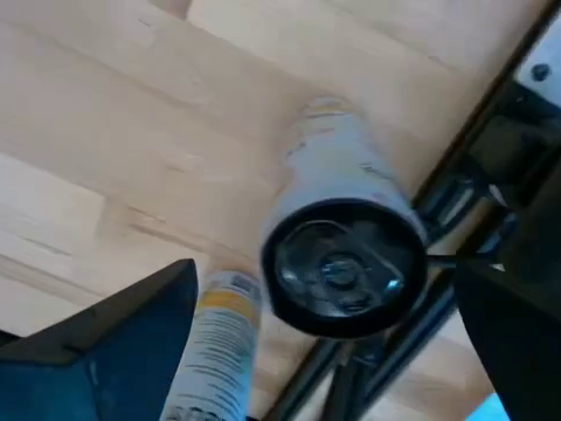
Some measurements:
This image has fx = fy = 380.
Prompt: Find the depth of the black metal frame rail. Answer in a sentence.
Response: It's about 0.300 m away.

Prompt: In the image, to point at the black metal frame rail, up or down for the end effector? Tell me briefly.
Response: Down, in the image.

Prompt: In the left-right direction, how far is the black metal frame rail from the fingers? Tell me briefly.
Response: Approximately 0.084 m to the right.

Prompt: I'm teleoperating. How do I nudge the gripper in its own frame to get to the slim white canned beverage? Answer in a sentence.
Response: The move is 0.002 m to the right, 0.008 m up and 0.006 m forward.

